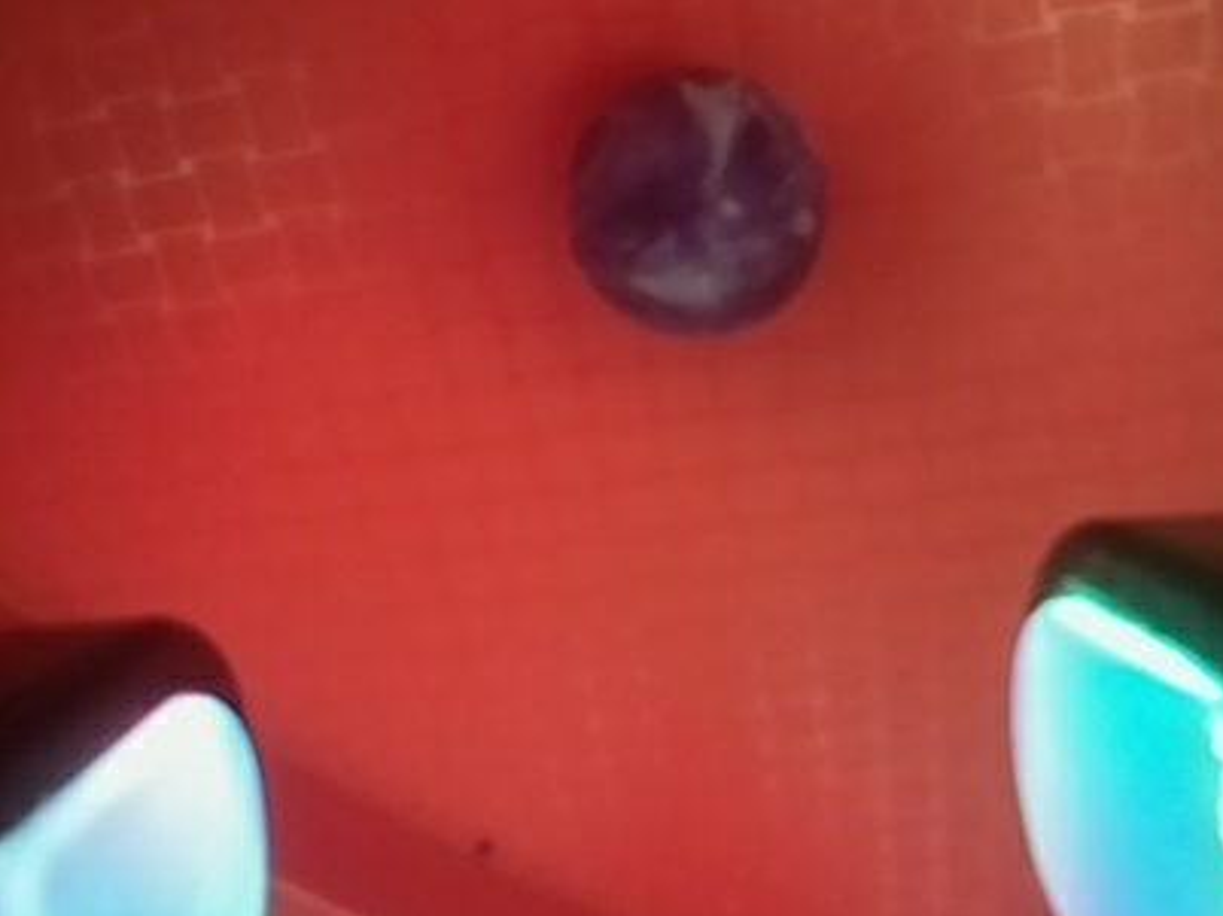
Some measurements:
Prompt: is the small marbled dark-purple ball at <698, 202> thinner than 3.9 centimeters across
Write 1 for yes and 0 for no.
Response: 1

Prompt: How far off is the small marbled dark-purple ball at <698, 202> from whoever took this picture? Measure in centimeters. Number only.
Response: 9.5

